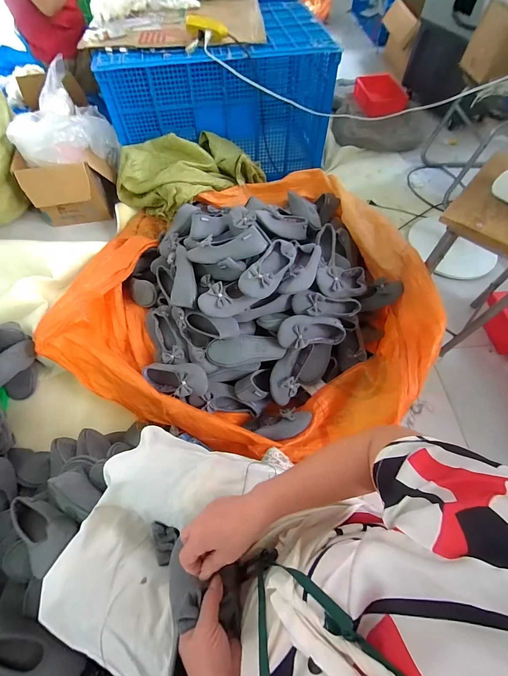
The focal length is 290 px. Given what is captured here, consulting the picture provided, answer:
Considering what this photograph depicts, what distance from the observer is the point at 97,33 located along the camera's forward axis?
1204 millimetres

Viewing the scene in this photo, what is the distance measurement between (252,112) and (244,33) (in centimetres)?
28.6

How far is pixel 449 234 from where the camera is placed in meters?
0.82

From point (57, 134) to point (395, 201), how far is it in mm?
1630

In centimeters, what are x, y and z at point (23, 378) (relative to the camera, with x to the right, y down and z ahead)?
(-79.1, 14.1, 101.1)

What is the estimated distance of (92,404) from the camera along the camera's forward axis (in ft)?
3.31

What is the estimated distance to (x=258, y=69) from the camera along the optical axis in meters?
1.24

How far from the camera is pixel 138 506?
503 millimetres

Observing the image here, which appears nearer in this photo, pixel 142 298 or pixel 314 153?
pixel 142 298

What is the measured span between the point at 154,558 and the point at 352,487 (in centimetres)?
34.6

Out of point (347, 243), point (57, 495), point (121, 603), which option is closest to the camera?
point (121, 603)

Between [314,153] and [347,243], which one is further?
[314,153]

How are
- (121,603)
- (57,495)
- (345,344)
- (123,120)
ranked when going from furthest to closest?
(123,120)
(345,344)
(57,495)
(121,603)

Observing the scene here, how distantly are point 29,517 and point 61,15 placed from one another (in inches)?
83.04

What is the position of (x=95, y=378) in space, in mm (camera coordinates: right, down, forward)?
(-491, 125, 909)

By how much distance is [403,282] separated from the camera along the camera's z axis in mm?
970

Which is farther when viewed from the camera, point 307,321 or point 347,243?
point 347,243

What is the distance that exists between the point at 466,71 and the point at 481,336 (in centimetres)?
126.5

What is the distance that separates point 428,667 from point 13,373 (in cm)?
118.7

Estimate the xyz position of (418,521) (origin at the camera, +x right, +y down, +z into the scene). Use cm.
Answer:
(12.5, 14.0, 22.4)

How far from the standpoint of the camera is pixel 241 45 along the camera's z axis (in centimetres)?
119.9

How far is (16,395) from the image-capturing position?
3.296 ft

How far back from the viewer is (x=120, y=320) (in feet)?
3.49
